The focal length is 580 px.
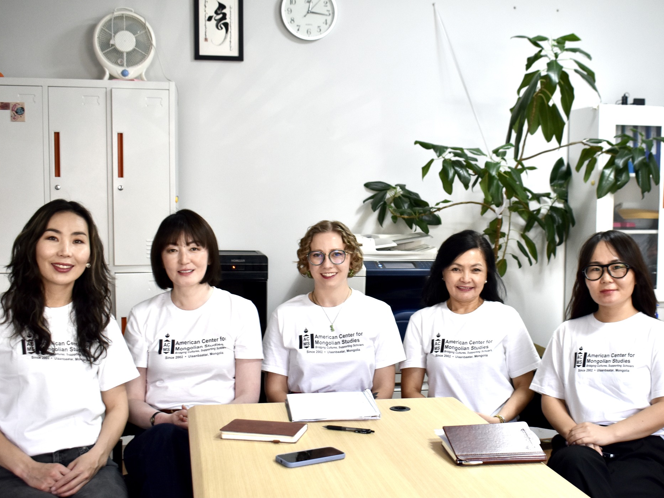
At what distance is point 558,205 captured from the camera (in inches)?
146

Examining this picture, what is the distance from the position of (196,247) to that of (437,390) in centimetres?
98

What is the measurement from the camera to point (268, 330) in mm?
2114

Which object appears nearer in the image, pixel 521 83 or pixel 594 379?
pixel 594 379

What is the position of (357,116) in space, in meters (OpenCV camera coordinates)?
(0.16, -0.84, 3.65)

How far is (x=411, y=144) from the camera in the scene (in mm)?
3712

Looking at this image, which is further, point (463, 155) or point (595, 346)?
point (463, 155)

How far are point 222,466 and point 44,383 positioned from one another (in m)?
0.63

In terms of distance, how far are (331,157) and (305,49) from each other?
682 millimetres

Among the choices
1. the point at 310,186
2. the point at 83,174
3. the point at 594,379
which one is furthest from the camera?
the point at 310,186

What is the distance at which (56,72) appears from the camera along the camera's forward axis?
131 inches

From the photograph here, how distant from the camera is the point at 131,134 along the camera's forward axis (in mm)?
3095

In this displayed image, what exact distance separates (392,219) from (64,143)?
1930 mm

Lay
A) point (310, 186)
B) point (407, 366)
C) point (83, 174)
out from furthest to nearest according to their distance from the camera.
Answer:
point (310, 186)
point (83, 174)
point (407, 366)

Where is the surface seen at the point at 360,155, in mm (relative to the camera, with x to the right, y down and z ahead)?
(180, -599, 3673)

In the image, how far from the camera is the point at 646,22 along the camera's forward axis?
395 centimetres

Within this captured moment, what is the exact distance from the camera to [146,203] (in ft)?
10.3

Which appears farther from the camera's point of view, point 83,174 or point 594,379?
point 83,174

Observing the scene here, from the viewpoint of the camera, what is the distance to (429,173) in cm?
372

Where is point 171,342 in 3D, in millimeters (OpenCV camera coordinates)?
(-536, 310, 1908)

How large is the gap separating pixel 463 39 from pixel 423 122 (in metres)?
0.60

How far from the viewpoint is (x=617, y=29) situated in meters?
3.91

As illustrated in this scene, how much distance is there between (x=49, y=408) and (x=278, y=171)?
2315mm
